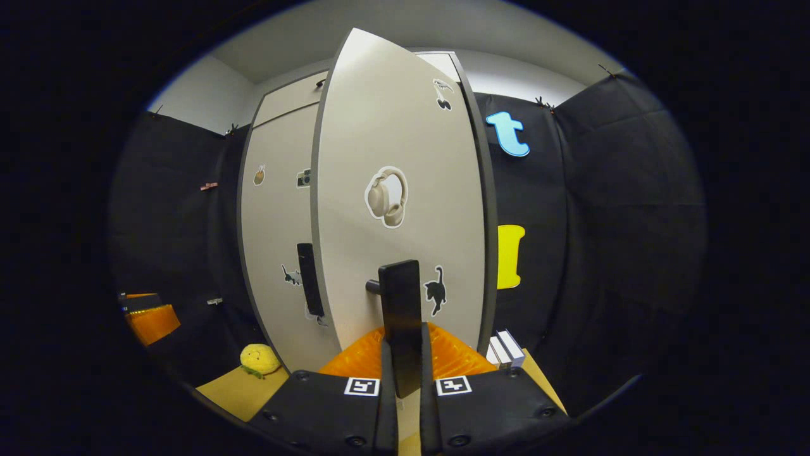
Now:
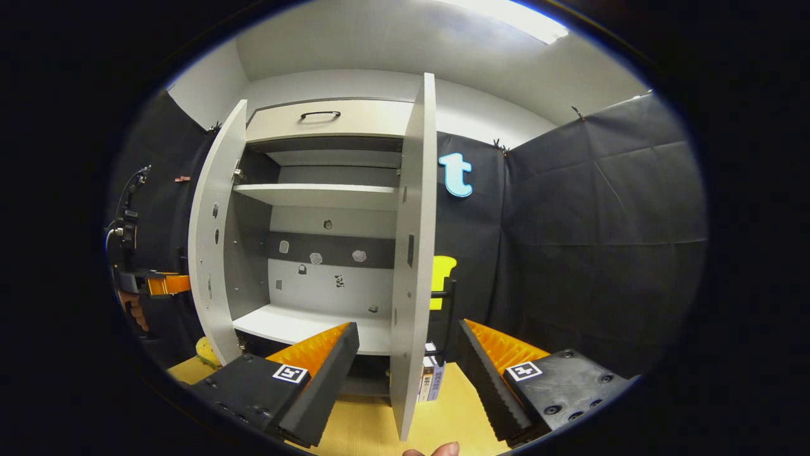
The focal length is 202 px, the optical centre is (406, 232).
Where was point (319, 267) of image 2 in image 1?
hidden
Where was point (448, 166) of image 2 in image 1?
[498, 125]
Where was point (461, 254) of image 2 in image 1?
[529, 222]
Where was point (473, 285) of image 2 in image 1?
[544, 257]
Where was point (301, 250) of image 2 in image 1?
hidden
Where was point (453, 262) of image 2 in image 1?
[521, 231]
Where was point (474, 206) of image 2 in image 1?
[534, 167]
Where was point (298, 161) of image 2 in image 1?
hidden
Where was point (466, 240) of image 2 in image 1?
[532, 205]
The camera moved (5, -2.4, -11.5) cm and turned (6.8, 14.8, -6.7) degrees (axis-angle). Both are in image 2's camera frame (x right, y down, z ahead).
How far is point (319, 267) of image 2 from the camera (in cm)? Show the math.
In image 1: hidden, so can't triangulate
Depth by eye ≈ 70.1 cm
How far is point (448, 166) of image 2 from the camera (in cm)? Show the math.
In image 1: (498, 125)
Lens distortion: too large to triangulate
Depth by eye ≈ 104.0 cm
